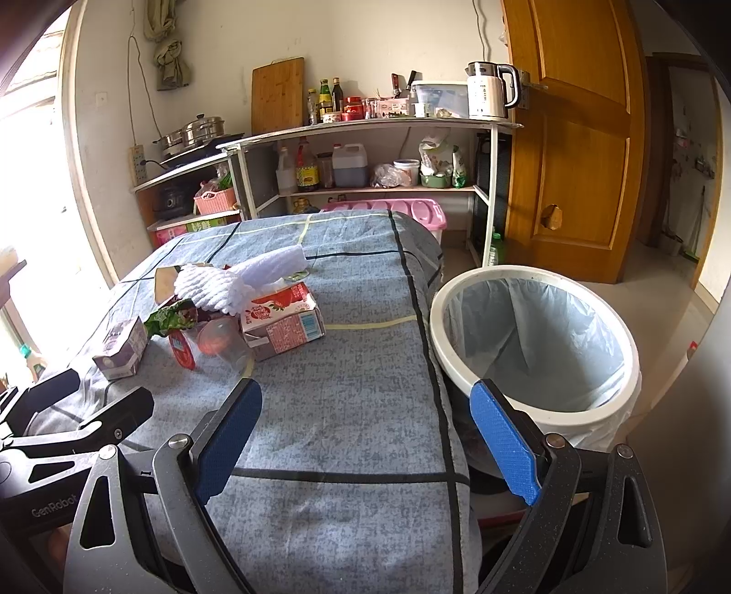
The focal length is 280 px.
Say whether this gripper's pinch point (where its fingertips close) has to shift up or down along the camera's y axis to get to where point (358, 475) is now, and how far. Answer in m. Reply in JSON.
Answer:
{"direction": "down", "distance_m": 0.068}

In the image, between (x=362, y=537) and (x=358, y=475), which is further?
(x=358, y=475)

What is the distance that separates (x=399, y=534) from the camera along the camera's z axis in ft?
0.393

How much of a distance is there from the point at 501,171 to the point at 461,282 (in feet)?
3.523

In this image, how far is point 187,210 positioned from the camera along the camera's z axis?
3.916ft

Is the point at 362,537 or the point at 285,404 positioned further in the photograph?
the point at 285,404

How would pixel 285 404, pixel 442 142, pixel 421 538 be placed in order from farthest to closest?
pixel 442 142 > pixel 285 404 > pixel 421 538

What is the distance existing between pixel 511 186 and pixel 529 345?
0.970 meters

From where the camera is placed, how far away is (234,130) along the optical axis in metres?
1.244

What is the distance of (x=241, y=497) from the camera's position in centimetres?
13.6

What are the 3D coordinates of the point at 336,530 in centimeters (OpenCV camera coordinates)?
(-1.6, 12.8, 12.4)

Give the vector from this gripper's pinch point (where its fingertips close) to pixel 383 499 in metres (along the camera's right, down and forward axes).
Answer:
(0.011, 0.078, 0.009)

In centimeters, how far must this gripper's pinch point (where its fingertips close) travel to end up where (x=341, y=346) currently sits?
12.5

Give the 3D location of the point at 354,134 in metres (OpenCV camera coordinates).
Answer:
(-0.044, -0.866, 1.216)

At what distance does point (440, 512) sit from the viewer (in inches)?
5.07

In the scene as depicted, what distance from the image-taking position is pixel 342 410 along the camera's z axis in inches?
7.56

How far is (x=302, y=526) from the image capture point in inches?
4.91

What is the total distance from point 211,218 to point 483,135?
1.369 m

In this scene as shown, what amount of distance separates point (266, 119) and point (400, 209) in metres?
0.883

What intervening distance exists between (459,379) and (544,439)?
0.465 ft

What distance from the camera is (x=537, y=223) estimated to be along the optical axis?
1071 millimetres

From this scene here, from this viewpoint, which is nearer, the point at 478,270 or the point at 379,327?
the point at 379,327

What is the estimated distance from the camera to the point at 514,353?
0.374m

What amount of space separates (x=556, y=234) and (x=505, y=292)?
1.071m

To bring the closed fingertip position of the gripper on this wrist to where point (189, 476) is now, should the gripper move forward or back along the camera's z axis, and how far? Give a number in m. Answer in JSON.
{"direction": "back", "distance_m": 0.073}

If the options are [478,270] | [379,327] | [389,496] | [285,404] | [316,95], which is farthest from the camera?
[316,95]

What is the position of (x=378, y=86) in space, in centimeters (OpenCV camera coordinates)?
(7.6, -109.8, 107.7)
